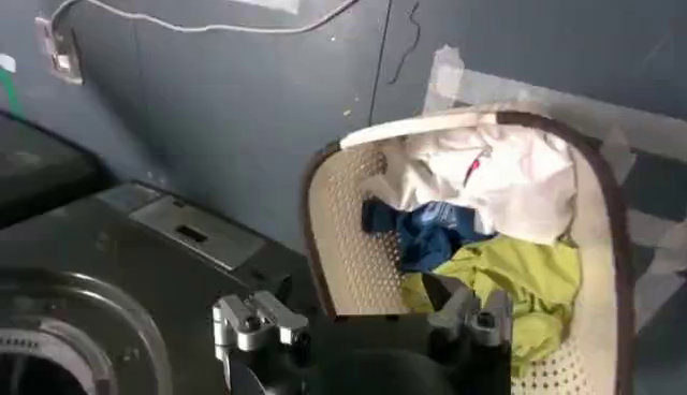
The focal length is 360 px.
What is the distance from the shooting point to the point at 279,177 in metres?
0.653

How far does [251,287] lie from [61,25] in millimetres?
691

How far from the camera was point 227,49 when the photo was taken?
0.593m

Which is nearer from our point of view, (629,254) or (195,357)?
(629,254)

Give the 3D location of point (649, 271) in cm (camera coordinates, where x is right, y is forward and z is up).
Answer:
(39.5, 45.5, -8.9)

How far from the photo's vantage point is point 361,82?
0.517 meters

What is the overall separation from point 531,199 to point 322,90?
33.5 cm

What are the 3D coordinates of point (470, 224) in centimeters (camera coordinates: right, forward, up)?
(16.6, 46.5, -3.0)

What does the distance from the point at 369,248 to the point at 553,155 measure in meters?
0.248

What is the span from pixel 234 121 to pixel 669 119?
61.7cm

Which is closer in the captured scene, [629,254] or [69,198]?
[629,254]

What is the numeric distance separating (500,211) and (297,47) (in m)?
0.374

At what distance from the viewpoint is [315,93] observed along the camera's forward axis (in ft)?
1.823

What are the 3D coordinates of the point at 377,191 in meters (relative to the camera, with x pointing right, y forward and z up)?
(0.044, 0.476, 0.014)

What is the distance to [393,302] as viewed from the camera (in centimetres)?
51.7

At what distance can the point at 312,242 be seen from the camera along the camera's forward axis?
41.0cm

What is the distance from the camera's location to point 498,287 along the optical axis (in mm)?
442

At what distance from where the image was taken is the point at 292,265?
66.0 centimetres

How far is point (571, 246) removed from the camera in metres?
0.428

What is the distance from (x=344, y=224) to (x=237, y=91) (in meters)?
0.334

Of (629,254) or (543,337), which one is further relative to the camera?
(543,337)

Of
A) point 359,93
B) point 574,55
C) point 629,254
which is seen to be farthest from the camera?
point 359,93

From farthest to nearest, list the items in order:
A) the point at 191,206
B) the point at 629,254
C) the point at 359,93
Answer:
the point at 191,206 → the point at 359,93 → the point at 629,254
